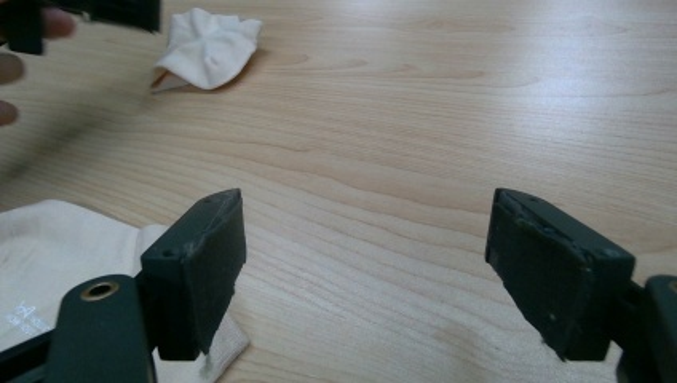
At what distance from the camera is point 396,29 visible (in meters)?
0.283

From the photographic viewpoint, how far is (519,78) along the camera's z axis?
22.0 centimetres

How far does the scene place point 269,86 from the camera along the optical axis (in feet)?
0.870

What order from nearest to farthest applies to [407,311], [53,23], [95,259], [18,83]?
[407,311] → [95,259] → [53,23] → [18,83]

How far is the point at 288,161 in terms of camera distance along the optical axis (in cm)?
21.2

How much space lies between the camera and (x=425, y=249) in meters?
0.161

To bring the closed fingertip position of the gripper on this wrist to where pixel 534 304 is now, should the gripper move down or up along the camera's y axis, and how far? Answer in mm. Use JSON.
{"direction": "down", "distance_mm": 20}

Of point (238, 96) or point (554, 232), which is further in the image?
point (238, 96)

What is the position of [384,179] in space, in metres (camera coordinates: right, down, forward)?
(0.025, -0.006, 0.191)

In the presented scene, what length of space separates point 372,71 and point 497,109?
9.3 cm

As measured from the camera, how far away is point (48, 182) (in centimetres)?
24.3

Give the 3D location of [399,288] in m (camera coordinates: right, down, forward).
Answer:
(0.027, 0.043, 0.152)

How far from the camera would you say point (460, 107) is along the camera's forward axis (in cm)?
21.4

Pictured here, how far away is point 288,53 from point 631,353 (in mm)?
286

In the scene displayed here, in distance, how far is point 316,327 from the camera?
0.148 metres

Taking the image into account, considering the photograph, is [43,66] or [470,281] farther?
[43,66]

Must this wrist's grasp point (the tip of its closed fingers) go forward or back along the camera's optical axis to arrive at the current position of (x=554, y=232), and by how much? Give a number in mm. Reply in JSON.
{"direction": "back", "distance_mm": 39}

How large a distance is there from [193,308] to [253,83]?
0.234 meters

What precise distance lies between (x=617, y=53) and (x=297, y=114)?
0.209m

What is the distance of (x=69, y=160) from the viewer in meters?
0.255

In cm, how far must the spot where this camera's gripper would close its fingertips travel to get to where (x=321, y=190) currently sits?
8.4

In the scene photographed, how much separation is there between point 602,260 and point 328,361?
0.108 meters

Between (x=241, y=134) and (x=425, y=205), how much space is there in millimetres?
133

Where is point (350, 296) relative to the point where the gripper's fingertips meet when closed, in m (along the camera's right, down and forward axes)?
(-0.003, 0.040, 0.042)

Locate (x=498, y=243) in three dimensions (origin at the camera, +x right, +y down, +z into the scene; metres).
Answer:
(0.042, 0.014, 0.091)

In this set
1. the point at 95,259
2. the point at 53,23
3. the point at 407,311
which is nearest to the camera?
the point at 407,311

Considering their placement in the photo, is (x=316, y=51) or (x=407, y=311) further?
(x=316, y=51)
